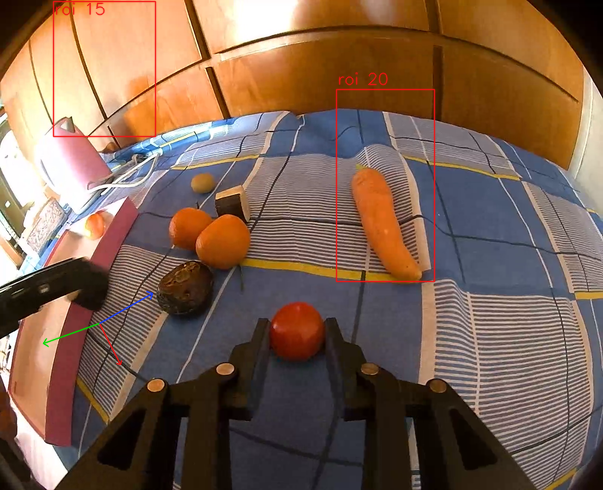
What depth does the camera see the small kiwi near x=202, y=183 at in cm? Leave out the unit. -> 24.1
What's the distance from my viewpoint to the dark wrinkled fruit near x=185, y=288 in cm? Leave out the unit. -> 13.9
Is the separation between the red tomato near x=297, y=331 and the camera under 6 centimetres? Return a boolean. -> False
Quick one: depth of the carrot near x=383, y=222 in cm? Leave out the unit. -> 14.6
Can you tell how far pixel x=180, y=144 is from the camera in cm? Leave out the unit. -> 41.7
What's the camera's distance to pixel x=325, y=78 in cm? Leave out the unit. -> 29.2
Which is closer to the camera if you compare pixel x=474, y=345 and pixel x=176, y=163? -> pixel x=474, y=345
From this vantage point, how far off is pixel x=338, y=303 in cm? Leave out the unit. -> 13.7
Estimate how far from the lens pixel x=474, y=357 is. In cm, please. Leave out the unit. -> 9.3
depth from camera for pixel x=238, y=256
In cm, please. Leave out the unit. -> 15.9
